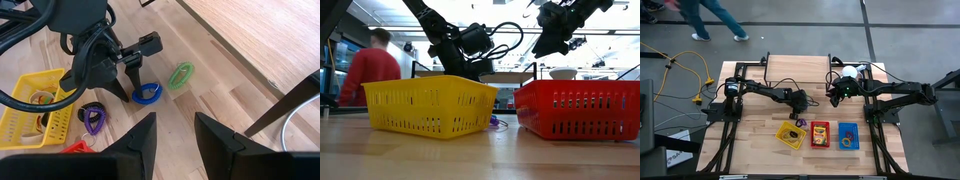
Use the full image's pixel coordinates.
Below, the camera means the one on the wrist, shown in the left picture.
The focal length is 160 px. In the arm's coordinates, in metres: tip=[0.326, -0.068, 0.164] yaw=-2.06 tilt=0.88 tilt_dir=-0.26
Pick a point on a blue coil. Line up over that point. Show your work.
Blue coil: pixel (145, 94)
Going straight down, the gripper lands at: (199, 151)
Offset right in the image ≈ -0.093 m
Offset up in the image ≈ 0.110 m
Image right, in the arm's axes = (cos(yaw), sin(yaw)) = (cos(-2.06), sin(-2.06)) = (-0.470, -0.883)
Image up, in the arm's axes = (-sin(yaw), cos(yaw)) = (0.883, -0.470)
Move = offset right · image right + offset up · image up = -0.093 · (-0.470, -0.883) + 0.110 · (0.883, -0.470) = (0.141, 0.030) m
Target = tip + move = (0.326, -0.068) + (0.141, 0.030) = (0.467, -0.038) m
Distance to move = √(0.141² + 0.030²) = 0.144 m
Lined up before moving (within 0.02 m)? 0.144 ≥ 0.02, so no
